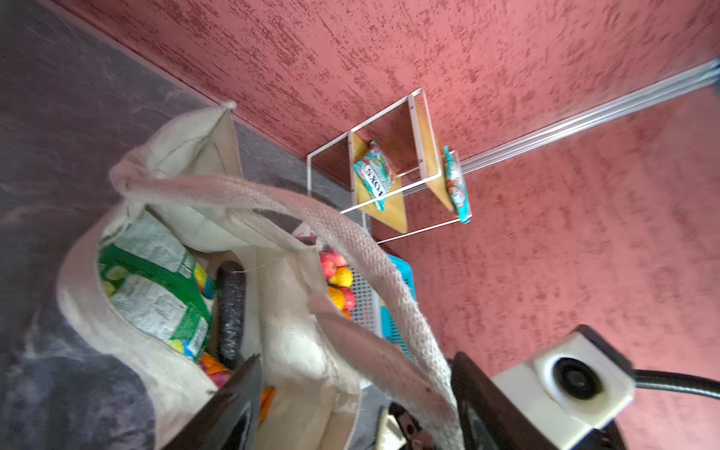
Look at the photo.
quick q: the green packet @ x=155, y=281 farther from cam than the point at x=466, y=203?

No

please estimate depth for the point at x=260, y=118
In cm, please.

Approximately 60.0 centimetres.

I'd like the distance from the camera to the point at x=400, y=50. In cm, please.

47.3 centimetres.

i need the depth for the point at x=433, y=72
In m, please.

The point at x=433, y=72 sits about 0.524 metres away.

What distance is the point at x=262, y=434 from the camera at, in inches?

11.9 inches or so.

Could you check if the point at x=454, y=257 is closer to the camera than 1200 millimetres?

Yes

